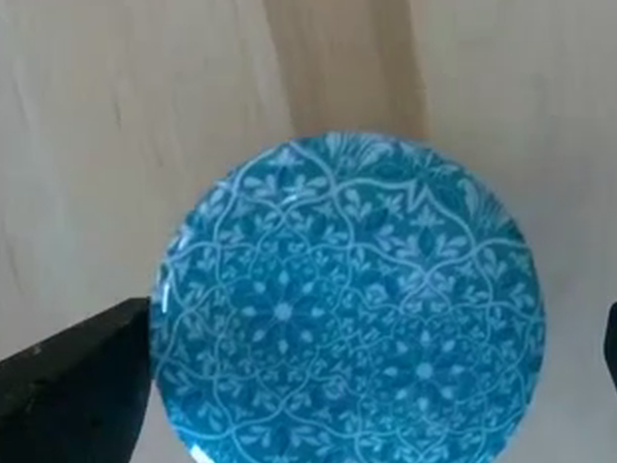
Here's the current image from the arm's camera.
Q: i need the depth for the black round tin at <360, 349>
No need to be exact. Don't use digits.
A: not in the image
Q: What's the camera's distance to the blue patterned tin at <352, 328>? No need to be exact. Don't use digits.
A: ten centimetres
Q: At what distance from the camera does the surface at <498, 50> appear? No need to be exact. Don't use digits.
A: fourteen centimetres
